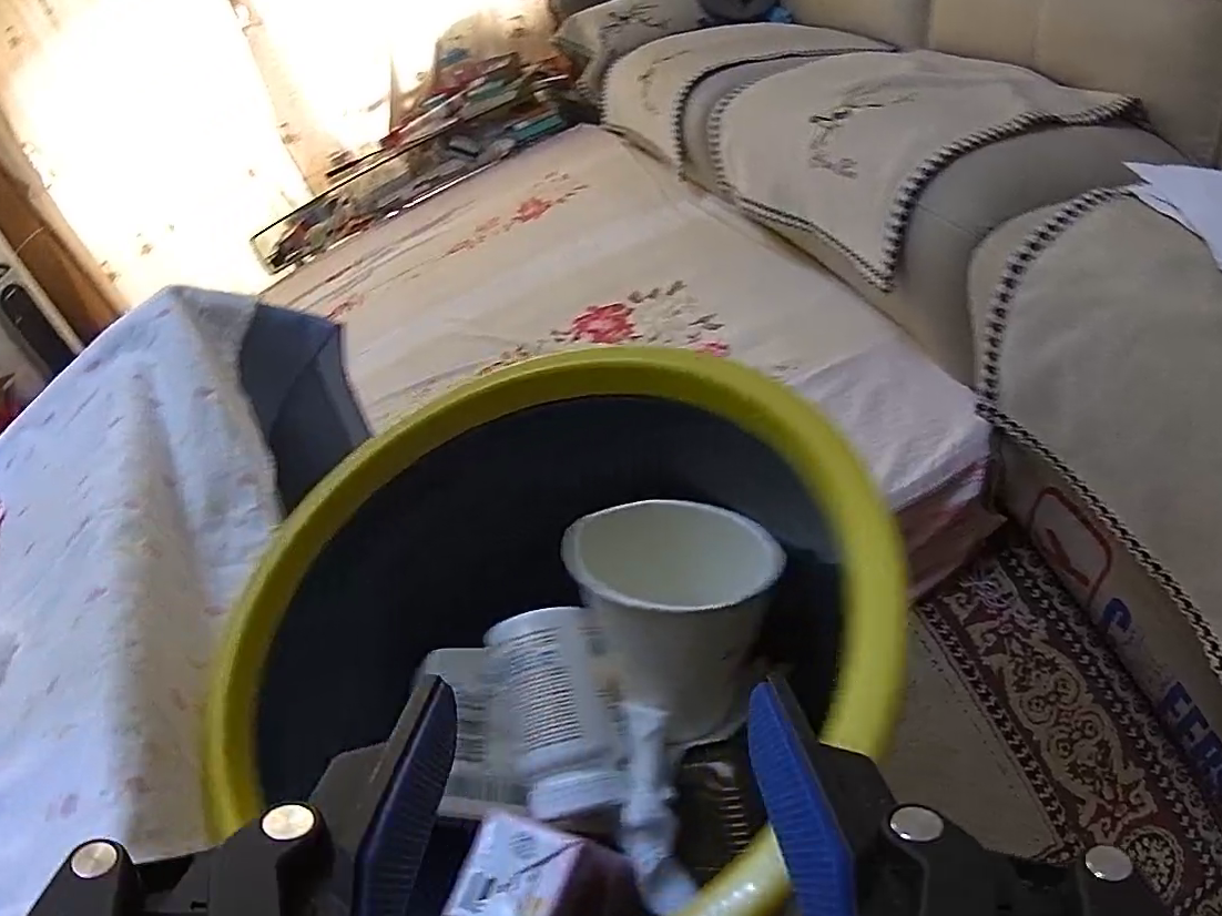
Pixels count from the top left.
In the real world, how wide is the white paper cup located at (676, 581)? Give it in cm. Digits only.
7.2

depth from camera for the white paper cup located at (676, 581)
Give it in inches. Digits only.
10.2

